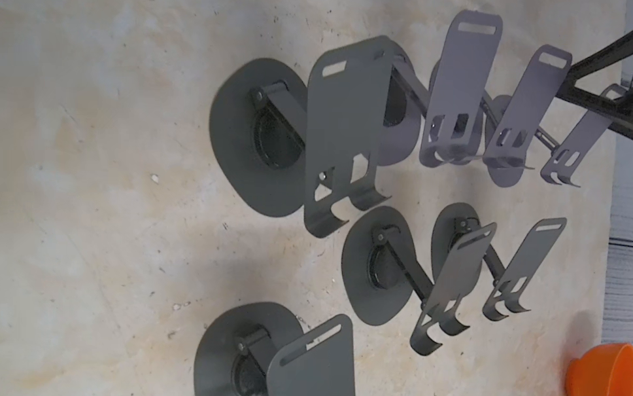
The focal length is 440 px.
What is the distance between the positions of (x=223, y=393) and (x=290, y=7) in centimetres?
22.2

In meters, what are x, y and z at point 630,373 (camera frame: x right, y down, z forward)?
(0.412, 0.216, 0.559)

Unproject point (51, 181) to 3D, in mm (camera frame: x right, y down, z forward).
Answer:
(-119, -5, 197)

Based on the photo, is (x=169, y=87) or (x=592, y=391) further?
(x=592, y=391)

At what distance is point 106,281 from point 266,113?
0.408 ft

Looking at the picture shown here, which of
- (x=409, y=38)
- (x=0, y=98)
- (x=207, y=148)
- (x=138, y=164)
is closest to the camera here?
(x=0, y=98)

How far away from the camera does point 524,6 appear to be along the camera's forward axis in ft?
1.600

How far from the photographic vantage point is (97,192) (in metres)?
0.209

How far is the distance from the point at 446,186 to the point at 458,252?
13.3 centimetres

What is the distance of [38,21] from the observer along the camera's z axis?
0.202 metres

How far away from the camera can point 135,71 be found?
22.7cm

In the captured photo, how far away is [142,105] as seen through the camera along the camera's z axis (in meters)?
0.228

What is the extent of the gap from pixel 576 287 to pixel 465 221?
0.965 feet

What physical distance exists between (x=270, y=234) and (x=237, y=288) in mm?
39

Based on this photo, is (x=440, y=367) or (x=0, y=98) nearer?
(x=0, y=98)

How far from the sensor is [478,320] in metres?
0.427

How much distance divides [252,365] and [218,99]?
14.3 centimetres

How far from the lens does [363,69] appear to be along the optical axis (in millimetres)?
220

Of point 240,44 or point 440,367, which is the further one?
point 440,367

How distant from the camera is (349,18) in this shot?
1.071ft

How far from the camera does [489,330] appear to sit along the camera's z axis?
43.8 cm

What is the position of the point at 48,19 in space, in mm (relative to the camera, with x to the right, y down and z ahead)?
(-116, -69, 205)

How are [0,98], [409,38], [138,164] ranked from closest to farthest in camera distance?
[0,98], [138,164], [409,38]
